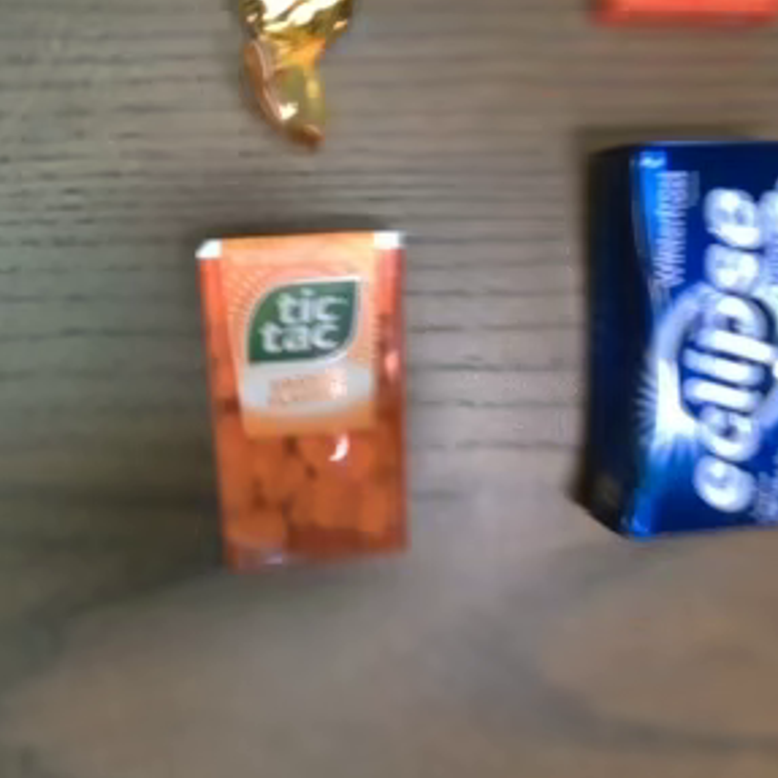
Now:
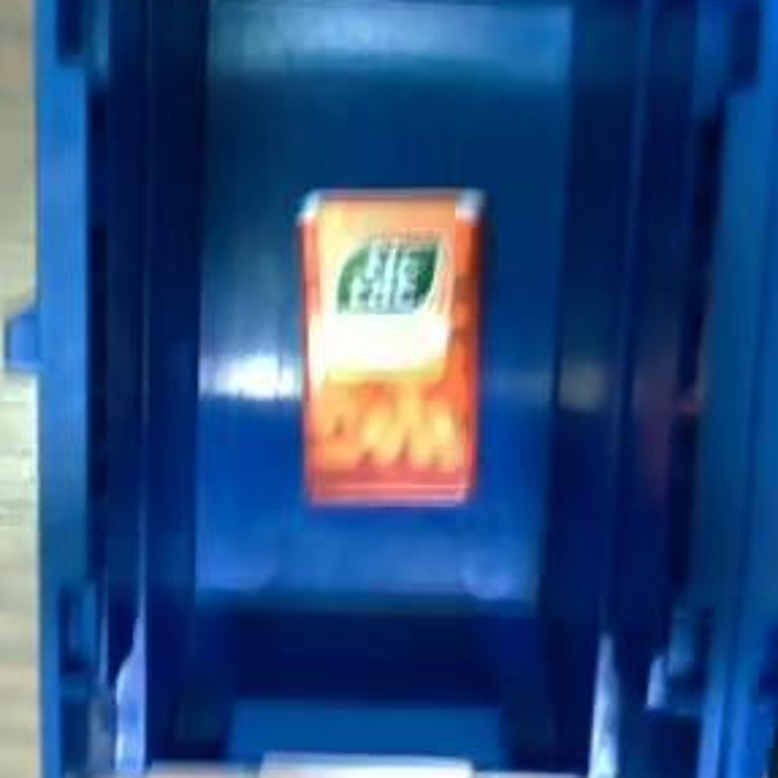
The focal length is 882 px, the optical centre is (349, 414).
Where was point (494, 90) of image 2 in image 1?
out of view
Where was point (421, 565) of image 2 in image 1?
out of view
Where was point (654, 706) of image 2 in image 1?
out of view
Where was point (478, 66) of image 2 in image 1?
out of view
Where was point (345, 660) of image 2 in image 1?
out of view
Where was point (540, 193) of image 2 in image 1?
out of view
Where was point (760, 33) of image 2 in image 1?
out of view
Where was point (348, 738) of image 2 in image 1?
out of view
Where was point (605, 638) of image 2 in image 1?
out of view
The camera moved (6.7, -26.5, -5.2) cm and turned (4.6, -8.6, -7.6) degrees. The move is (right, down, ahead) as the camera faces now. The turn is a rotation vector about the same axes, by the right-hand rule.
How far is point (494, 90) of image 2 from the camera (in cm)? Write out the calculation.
In image 1: out of view, so can't triangulate
Estimated depth ≈ 19.6 cm
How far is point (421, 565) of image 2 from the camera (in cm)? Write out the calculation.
In image 1: out of view, so can't triangulate
Estimated depth ≈ 20.7 cm
